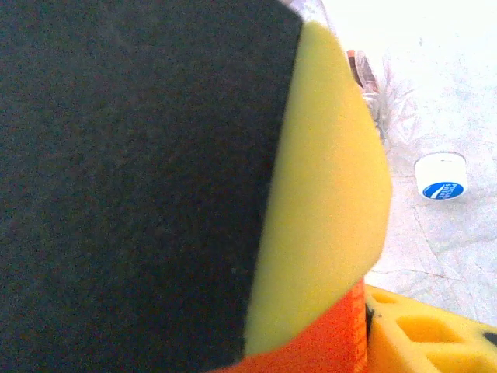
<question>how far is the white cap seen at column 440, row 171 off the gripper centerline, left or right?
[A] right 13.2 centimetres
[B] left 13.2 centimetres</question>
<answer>A</answer>
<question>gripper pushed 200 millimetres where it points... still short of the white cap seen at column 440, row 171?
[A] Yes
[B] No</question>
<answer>B</answer>
